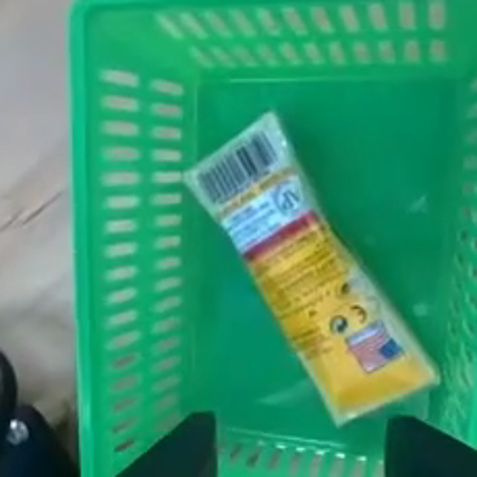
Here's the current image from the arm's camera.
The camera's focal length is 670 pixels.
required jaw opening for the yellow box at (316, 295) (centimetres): 2.9
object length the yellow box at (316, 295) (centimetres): 9.4
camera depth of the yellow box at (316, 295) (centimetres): 20.3
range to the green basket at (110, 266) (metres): 0.197
